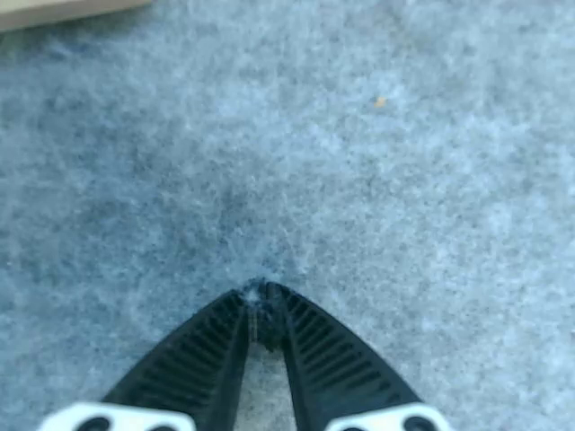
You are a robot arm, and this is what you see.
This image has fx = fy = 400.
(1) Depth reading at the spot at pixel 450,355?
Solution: 12.0 cm
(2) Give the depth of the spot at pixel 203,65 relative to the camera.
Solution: 11.2 cm
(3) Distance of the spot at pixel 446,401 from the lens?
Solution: 12.2 cm
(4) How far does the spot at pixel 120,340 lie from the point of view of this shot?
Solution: 12.2 cm
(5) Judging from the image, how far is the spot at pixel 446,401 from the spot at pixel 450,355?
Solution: 1.5 cm
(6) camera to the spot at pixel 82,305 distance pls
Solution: 12.1 cm
